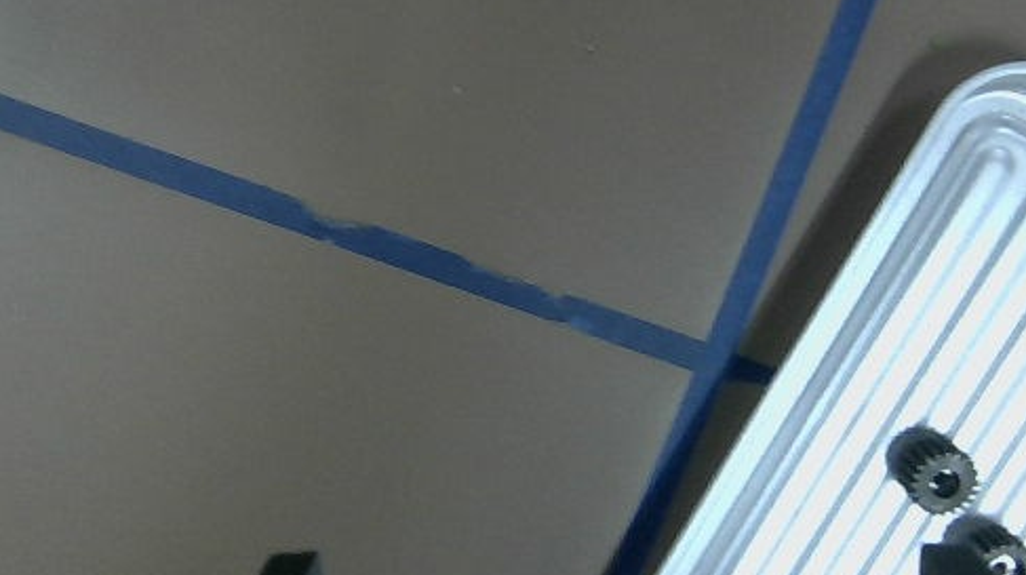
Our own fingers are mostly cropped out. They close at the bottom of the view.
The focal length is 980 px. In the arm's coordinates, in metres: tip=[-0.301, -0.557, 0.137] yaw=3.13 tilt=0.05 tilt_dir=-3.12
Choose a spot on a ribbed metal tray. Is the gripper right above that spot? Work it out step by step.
Ribbed metal tray: pixel (1016, 304)
Going straight down, the gripper lands at: (559, 359)
Offset right in the image ≈ 0.141 m
Offset up in the image ≈ 0.014 m
Image right, in the arm's axes = (cos(yaw), sin(yaw)) = (cos(3.13), sin(3.13)) = (-1.000, 0.012)
Image up, in the arm's axes = (-sin(yaw), cos(yaw)) = (-0.012, -1.000)
Move = offset right × image right + offset up × image up = 0.141 × (-1.000, 0.012) + 0.014 × (-0.012, -1.000) = (-0.141, -0.012) m
Goal = tip + move = (-0.301, -0.557) + (-0.141, -0.012) = (-0.442, -0.569) m
Length of the move = √((-0.141)² + (-0.012)²) = 0.142 m
Lined up (within 0.02 m)? 0.142 ≥ 0.02, so no
